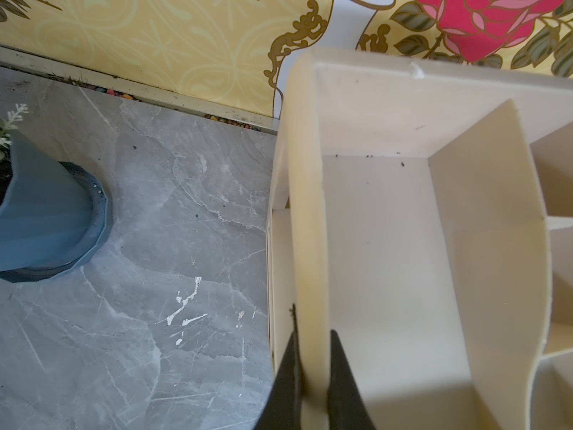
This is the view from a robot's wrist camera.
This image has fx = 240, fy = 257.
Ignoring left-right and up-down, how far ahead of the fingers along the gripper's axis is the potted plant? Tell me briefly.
About 4.9 inches, forward only.
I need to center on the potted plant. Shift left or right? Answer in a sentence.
The answer is left.
